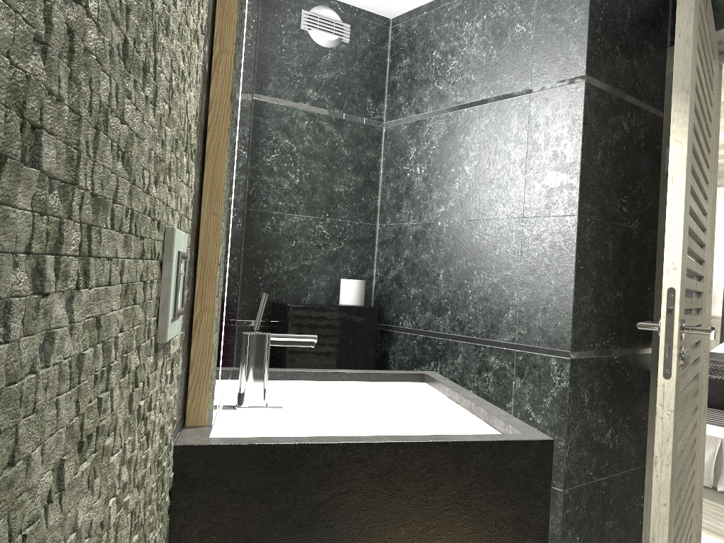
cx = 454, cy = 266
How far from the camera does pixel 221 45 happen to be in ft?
3.42

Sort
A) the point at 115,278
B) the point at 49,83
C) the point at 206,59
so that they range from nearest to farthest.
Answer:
1. the point at 49,83
2. the point at 115,278
3. the point at 206,59

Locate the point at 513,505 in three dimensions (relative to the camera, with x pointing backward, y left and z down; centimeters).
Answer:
(-106, -10, 41)

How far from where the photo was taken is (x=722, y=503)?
13.3 ft

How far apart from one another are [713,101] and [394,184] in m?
1.64

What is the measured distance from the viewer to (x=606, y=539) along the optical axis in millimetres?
2686

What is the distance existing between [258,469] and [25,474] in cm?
66

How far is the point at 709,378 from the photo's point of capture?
14.7 ft

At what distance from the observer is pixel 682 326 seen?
1840 millimetres

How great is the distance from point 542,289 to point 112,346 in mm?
2202

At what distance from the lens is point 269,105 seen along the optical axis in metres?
3.10

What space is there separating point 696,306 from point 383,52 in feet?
7.26

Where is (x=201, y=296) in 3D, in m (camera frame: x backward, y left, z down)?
(-1.03, 0.42, 0.05)

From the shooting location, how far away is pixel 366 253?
135 inches

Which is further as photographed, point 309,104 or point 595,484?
point 309,104

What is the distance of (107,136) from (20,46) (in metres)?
0.15

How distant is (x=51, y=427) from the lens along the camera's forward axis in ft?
1.14

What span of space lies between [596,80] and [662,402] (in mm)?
1389

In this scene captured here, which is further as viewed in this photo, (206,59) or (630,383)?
(630,383)

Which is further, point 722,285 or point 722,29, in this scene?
point 722,285

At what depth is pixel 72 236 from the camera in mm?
367

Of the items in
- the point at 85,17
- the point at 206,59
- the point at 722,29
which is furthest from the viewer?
the point at 722,29

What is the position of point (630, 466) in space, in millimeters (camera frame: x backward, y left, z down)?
(-2809, -798, 910)
